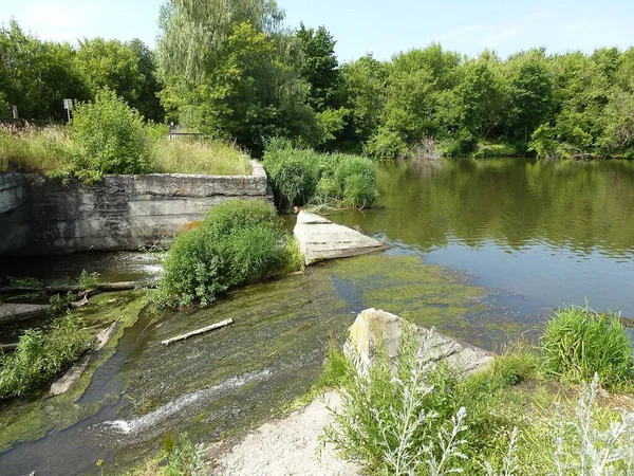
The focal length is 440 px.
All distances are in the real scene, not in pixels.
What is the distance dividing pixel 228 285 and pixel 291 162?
29.3 feet

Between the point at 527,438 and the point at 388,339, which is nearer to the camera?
the point at 527,438

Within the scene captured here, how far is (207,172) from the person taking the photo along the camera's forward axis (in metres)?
14.5

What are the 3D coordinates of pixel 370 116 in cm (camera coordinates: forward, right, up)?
(5138, 619, 1403)

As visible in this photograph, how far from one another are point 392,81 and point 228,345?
50.2 meters

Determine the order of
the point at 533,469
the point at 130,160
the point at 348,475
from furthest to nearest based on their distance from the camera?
the point at 130,160 > the point at 348,475 > the point at 533,469

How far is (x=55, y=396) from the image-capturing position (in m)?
6.27

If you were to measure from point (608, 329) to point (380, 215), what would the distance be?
39.2 ft

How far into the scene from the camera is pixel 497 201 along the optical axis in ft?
68.2

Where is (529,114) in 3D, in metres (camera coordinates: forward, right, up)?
(50.69, 24.37, 14.09)

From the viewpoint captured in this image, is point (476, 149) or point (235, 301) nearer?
point (235, 301)

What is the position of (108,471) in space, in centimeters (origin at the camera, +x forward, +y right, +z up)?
(473, -223, -249)

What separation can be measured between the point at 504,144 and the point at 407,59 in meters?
17.0

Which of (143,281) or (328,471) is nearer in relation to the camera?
(328,471)

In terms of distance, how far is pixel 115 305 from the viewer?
31.0ft

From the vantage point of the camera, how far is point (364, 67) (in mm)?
53250

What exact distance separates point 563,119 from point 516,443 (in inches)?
2150

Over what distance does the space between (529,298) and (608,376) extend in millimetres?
4084

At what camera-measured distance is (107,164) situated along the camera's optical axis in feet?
41.8

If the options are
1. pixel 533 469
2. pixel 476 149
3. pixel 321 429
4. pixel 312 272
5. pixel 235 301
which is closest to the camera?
pixel 533 469

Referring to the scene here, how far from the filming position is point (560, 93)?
5141 centimetres

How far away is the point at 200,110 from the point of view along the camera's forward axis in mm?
21875

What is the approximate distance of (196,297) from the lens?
924 centimetres
